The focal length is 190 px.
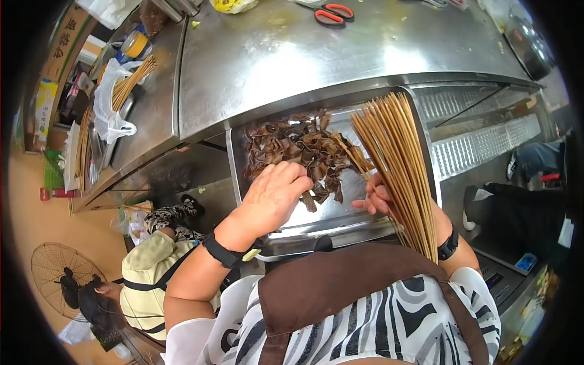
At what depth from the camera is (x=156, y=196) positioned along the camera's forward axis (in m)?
1.175

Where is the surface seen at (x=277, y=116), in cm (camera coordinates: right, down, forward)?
(-3.4, -12.2, 36.9)

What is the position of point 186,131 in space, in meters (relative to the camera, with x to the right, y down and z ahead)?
(-0.211, -0.089, 0.320)

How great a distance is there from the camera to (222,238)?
0.832ft

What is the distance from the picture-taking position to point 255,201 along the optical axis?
26.9 centimetres

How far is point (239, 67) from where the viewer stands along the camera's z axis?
0.987 ft

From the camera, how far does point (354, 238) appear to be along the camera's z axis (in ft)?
1.100

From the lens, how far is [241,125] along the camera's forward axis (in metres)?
0.381

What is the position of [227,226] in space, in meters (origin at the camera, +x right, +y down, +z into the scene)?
(-0.098, 0.075, 0.259)

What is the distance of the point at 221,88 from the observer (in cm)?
30.8

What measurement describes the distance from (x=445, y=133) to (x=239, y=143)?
1201 millimetres

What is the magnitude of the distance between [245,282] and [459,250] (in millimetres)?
378

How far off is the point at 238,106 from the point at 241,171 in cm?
12.7

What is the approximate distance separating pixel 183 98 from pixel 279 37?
234 mm

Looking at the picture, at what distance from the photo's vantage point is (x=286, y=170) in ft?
0.928

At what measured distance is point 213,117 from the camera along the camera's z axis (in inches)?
12.05

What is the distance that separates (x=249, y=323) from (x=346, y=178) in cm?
29.7
